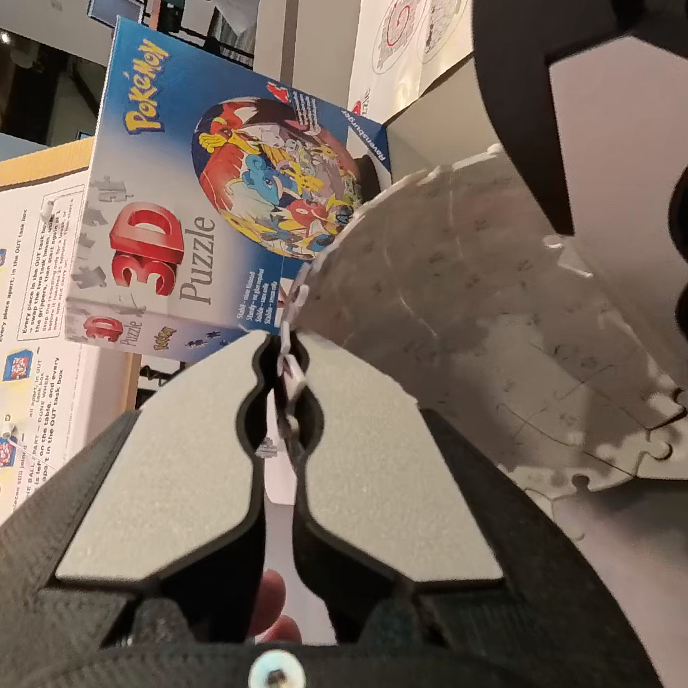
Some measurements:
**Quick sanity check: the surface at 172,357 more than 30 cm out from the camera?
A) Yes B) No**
B

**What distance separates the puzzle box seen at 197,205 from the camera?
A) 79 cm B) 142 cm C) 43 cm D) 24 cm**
D

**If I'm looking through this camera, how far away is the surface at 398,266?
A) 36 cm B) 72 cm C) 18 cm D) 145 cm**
C

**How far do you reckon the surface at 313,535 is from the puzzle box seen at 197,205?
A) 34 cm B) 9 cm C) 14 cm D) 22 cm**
D

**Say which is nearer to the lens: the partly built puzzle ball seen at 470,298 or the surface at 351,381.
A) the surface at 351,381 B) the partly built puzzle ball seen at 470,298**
A

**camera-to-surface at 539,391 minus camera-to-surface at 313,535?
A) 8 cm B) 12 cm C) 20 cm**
B

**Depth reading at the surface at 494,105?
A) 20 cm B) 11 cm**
B

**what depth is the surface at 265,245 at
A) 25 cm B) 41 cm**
A

